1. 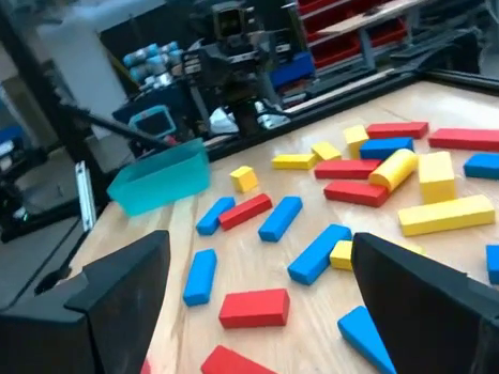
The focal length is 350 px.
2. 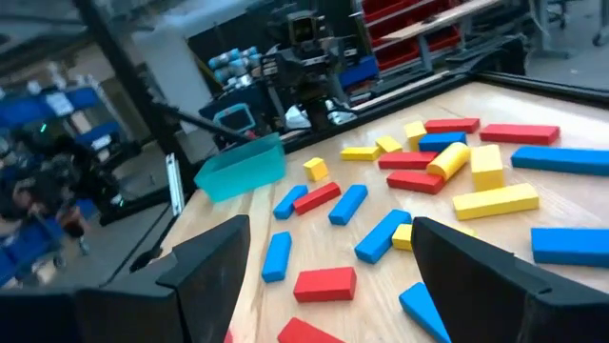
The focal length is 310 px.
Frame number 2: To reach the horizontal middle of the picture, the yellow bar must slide left.
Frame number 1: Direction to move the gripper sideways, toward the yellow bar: right.
